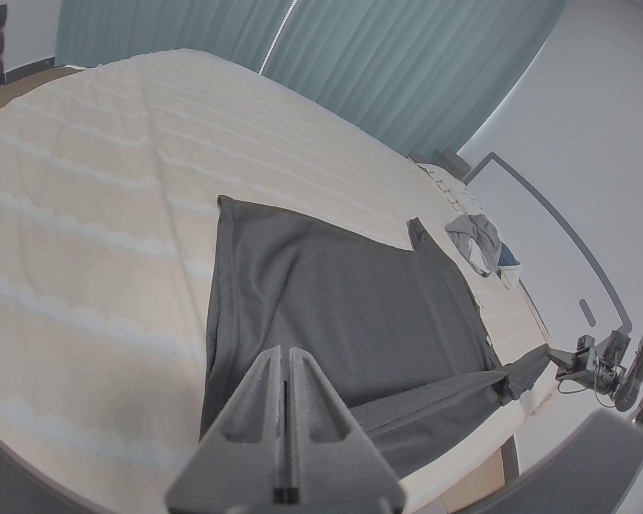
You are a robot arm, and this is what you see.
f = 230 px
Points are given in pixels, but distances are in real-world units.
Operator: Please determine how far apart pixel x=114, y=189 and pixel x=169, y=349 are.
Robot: 17.5 centimetres
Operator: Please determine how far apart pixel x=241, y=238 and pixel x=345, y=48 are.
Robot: 160.3 centimetres
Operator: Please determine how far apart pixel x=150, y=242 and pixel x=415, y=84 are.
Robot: 188.4 centimetres
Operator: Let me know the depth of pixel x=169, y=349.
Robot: 13.4 centimetres
